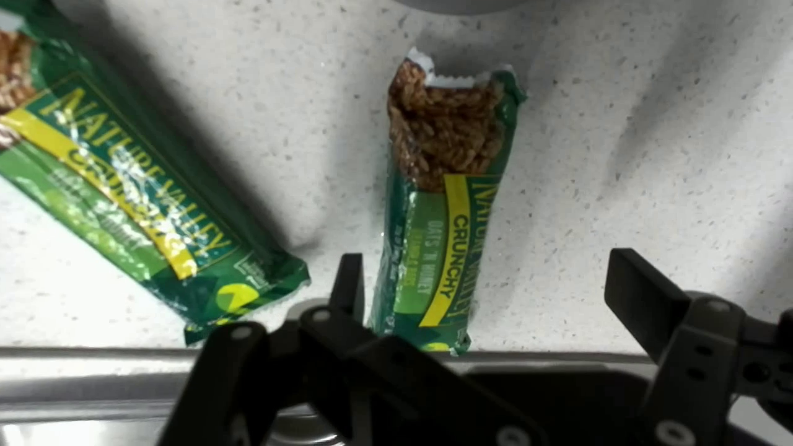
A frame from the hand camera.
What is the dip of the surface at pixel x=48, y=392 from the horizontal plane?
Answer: 1 deg
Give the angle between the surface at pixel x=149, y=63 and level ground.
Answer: 0 deg
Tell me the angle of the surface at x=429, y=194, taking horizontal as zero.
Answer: 7 deg
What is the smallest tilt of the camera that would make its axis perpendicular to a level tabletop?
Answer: 33 deg
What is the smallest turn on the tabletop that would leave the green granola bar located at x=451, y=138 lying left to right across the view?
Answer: 84 deg
